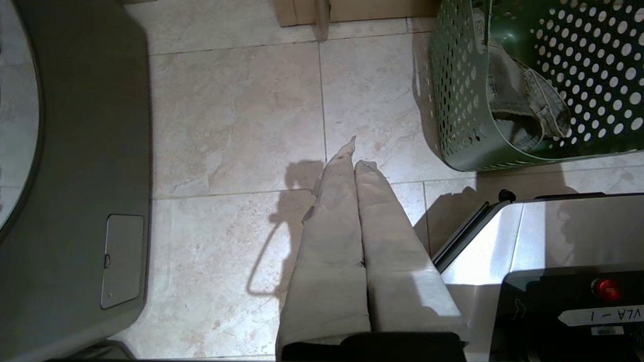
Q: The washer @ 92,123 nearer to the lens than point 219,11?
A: yes
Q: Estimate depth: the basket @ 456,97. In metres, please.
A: 0.563 metres
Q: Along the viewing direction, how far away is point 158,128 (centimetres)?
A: 79.0 centimetres
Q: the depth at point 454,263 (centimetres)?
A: 45.1 centimetres
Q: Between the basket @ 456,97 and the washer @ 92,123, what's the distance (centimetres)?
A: 61.0 centimetres
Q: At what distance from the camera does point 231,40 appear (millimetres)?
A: 798 millimetres
